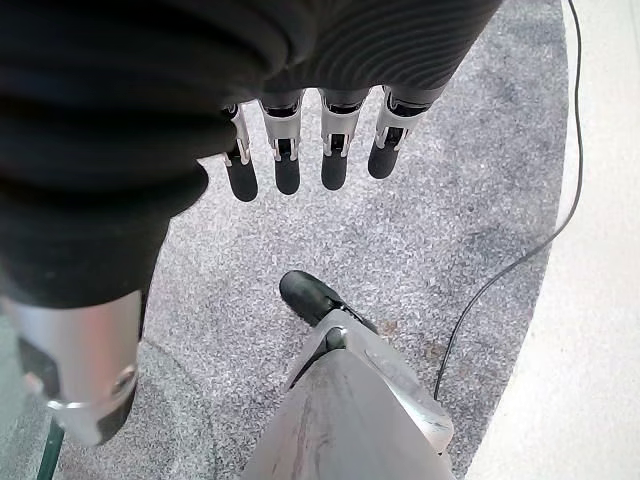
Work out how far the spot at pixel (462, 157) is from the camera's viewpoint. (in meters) 0.622 m
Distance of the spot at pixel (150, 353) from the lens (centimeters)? 56.8 cm
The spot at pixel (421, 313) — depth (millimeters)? 557 mm
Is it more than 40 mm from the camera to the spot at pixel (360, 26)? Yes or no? Yes
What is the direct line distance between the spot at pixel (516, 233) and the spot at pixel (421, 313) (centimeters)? 23.3 cm
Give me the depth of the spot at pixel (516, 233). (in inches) 22.9 in
